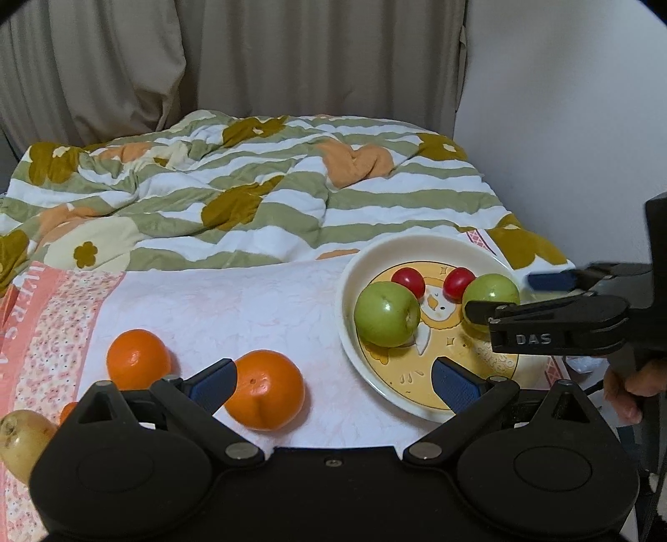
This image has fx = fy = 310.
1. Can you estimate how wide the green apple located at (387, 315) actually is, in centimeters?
about 5.2 cm
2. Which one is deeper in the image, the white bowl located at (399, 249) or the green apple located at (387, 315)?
the white bowl
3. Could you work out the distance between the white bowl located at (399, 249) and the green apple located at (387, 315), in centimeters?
about 10.1 cm
